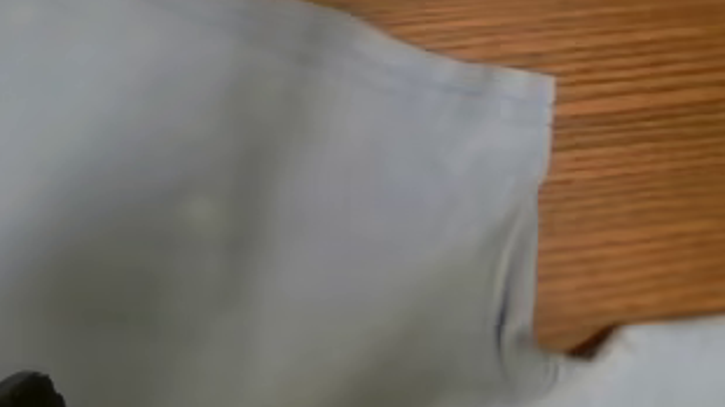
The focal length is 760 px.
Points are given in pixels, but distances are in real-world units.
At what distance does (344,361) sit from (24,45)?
0.132m

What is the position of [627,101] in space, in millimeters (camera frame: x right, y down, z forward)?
(88, -34, 243)

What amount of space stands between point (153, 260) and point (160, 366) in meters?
0.030

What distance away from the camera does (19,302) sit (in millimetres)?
226

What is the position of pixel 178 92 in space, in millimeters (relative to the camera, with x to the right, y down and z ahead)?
(-54, -33, 230)

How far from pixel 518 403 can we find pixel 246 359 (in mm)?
84

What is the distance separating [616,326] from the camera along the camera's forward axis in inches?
9.50

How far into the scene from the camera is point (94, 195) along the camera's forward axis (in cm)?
22.8

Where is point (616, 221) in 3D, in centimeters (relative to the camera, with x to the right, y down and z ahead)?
(8.3, 0.6, 24.2)

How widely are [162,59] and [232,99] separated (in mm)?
24

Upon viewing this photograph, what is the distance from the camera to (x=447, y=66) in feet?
0.780

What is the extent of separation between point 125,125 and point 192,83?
2.3cm

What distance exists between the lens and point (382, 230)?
23.5cm

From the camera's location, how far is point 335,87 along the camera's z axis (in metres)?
0.234

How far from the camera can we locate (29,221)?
226mm

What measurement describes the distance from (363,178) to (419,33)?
0.049m

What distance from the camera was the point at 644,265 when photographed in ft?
0.796

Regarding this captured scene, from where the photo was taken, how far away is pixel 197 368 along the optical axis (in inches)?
9.04
